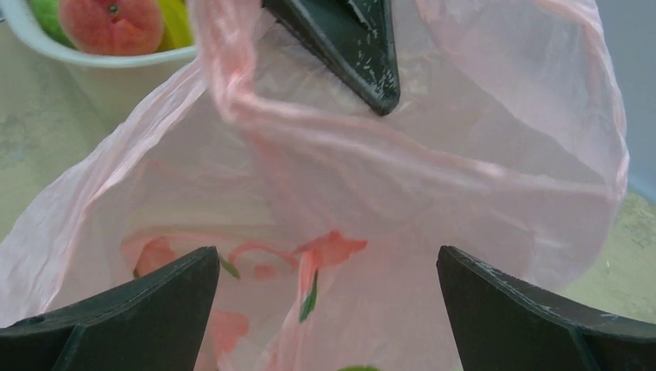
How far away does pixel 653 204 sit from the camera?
516 mm

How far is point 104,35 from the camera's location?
0.314m

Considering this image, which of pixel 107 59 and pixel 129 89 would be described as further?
pixel 129 89

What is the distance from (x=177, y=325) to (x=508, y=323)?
0.090m

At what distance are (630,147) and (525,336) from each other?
595 mm

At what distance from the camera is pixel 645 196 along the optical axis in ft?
1.717

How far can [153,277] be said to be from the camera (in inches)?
4.17

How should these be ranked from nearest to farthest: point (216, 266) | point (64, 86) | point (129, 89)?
point (216, 266) → point (129, 89) → point (64, 86)

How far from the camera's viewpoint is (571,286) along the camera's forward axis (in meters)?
0.426

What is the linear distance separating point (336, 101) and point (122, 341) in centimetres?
12.9

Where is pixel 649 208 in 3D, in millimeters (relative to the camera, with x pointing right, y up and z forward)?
(450, -32, 512)

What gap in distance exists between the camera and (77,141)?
1.449 feet

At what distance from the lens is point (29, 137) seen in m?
0.437

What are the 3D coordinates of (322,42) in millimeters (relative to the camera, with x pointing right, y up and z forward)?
(-2, 60, 160)

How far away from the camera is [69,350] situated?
2.53 inches

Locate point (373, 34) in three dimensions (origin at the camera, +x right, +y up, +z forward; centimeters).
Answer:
(2.0, 6.7, 16.6)

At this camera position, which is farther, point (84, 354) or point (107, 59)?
point (107, 59)

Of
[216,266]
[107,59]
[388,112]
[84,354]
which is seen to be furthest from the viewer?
[107,59]

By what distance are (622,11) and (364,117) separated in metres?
0.469

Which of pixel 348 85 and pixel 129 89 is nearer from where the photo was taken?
pixel 348 85

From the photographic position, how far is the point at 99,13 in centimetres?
30.9

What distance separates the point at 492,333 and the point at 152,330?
0.289 ft

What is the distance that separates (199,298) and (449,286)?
0.286ft
